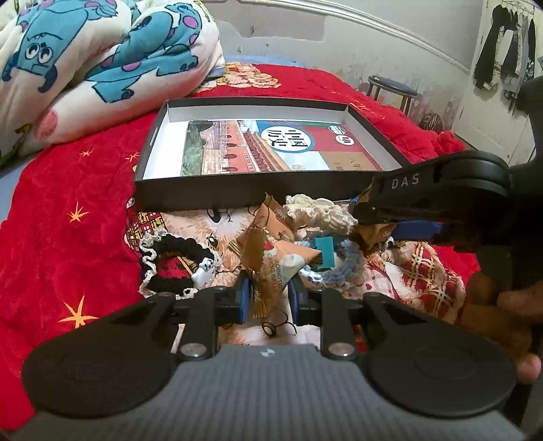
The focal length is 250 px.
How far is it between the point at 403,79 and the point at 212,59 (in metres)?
1.747

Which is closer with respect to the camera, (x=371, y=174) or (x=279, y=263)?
(x=279, y=263)

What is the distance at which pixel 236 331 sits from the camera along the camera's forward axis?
159 mm

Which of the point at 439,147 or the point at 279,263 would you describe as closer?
the point at 279,263

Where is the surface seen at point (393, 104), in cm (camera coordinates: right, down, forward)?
(98.8, -88.4, 168.8)

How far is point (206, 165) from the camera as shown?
0.290 meters

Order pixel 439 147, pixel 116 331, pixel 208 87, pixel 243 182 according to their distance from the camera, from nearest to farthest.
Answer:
pixel 116 331 → pixel 243 182 → pixel 439 147 → pixel 208 87

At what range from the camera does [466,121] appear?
2.055m

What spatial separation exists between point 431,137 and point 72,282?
23.88 inches

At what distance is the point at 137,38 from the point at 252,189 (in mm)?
372

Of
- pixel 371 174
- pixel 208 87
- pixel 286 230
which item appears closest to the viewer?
pixel 286 230

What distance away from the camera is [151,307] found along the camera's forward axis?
8.2cm

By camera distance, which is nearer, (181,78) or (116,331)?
(116,331)

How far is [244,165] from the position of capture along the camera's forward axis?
298 mm

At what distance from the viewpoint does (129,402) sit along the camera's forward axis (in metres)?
0.036

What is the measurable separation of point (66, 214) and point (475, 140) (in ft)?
10.556

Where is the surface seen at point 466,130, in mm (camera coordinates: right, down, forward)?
(2253, -978, 2100)

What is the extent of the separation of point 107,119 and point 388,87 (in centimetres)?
129.4

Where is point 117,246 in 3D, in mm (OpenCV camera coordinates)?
(-134, 27, 196)

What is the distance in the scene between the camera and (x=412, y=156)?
372 mm

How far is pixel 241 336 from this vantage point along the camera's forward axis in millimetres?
156

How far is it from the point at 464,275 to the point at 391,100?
6.252 ft

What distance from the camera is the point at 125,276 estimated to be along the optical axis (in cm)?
17.6
